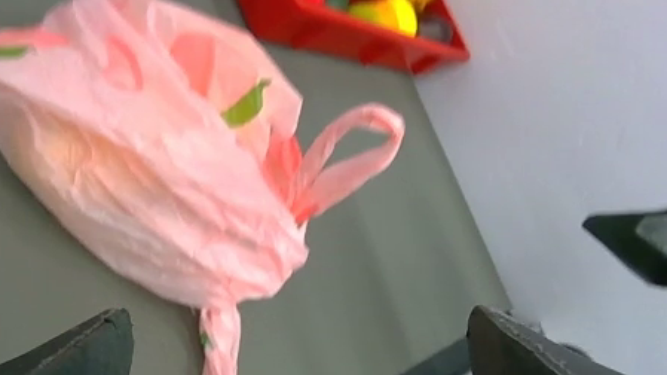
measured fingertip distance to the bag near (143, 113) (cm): 21.7
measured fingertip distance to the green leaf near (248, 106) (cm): 25.5
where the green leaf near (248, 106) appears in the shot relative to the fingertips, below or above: above
